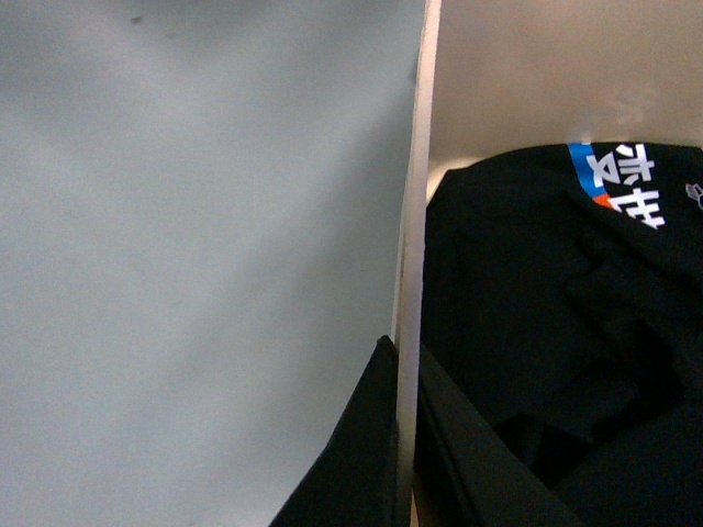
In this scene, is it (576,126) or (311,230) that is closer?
(576,126)

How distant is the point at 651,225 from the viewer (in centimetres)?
25.6

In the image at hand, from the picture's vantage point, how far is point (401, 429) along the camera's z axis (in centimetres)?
7.3

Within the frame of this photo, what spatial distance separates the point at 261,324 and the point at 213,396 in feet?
0.21

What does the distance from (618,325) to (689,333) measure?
38 millimetres

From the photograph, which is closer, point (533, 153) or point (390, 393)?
point (390, 393)

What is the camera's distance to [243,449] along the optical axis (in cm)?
31.8

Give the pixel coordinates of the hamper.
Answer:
(412,220)

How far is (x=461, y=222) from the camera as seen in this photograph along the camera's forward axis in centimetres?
26.5

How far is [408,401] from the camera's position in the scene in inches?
2.95

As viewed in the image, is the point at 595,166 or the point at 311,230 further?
the point at 311,230

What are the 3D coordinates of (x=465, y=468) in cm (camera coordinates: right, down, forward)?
(1.6, 2.8, 6.2)

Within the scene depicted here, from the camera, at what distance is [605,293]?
9.72 inches

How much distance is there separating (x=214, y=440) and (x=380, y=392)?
28.5 centimetres

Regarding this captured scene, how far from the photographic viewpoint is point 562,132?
0.26 meters

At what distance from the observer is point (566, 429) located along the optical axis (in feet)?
0.74

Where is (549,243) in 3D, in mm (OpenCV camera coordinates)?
(119, -16, 261)

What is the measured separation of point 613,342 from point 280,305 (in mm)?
226
